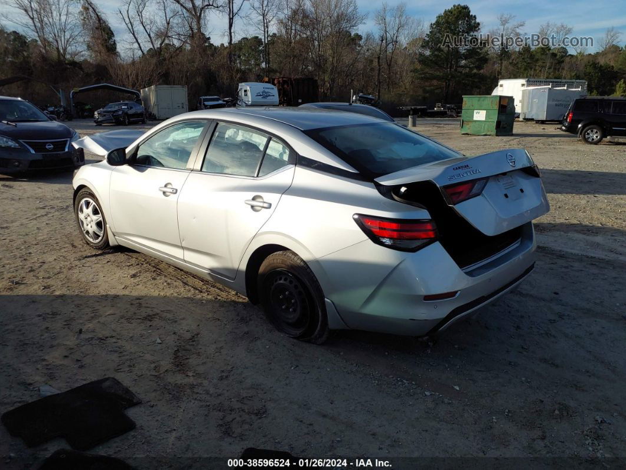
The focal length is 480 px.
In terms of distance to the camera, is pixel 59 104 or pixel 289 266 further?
pixel 59 104

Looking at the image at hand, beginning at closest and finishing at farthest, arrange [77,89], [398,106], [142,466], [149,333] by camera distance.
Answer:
[142,466] → [149,333] → [77,89] → [398,106]

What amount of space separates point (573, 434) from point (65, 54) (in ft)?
219

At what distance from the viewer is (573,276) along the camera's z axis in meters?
4.94

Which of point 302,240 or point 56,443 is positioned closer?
point 56,443

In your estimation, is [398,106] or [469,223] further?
[398,106]

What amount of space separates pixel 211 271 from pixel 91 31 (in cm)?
6301

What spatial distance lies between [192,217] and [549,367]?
115 inches

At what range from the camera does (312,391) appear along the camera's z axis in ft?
10.1

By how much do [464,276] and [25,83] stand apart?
55702 millimetres

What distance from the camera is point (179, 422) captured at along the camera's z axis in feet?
9.15

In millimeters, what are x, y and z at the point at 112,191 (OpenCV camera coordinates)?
(-2036, -444, 4922)

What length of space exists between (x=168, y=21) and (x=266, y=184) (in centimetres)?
6042

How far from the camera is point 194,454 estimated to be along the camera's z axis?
2.54m

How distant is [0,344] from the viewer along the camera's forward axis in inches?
141

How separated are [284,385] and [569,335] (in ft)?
7.48

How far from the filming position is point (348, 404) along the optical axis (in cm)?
296

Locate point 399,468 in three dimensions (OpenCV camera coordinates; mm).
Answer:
(436, 1177, 2445)

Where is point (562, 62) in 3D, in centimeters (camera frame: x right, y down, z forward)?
(3381, -2337, 6569)

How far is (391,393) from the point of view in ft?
10.1

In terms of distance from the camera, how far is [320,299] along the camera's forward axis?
333cm

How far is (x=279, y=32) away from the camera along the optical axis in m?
59.9

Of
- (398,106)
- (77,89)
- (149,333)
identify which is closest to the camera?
(149,333)
